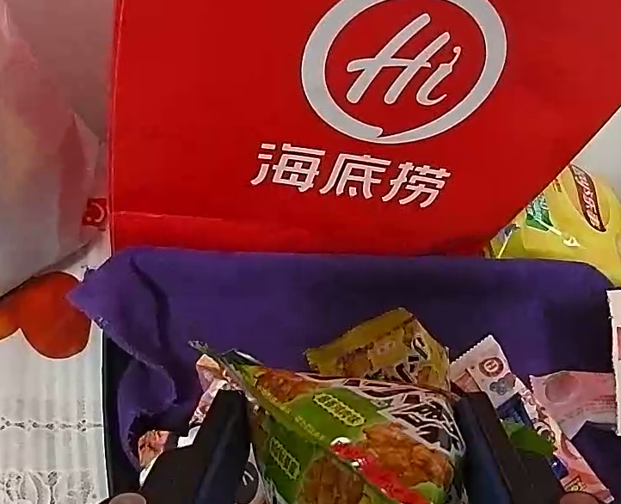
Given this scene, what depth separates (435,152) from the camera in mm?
239

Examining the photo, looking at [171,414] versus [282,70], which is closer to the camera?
[282,70]

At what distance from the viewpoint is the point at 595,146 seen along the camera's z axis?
43.8cm

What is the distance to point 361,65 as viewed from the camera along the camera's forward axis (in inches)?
7.68

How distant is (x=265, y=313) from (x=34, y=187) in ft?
0.447

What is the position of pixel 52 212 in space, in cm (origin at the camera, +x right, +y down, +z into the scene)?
(-12.8, -2.0, 24.0)

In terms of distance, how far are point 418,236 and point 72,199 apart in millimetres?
188

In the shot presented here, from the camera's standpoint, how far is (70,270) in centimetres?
27.2

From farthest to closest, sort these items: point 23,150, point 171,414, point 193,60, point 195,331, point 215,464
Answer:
1. point 195,331
2. point 171,414
3. point 23,150
4. point 193,60
5. point 215,464

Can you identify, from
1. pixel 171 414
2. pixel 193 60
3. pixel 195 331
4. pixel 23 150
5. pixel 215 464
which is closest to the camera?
pixel 215 464

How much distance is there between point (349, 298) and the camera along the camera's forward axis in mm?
298

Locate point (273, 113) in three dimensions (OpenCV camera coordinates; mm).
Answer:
(-15, -56, 210)

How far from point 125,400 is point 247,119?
0.417 ft

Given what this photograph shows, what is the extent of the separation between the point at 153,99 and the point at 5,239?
9.8cm

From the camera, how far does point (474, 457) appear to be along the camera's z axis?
9.3 cm

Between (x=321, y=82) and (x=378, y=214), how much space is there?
90 millimetres

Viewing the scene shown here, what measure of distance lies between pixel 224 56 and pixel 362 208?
112 mm

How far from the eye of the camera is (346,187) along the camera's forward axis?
0.252 meters

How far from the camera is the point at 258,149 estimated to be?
8.89 inches

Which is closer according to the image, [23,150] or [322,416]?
[322,416]

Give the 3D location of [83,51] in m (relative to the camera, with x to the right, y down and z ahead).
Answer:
(-0.132, -0.115, 0.269)

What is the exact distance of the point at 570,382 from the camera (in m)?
0.298

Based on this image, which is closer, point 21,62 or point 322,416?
point 322,416
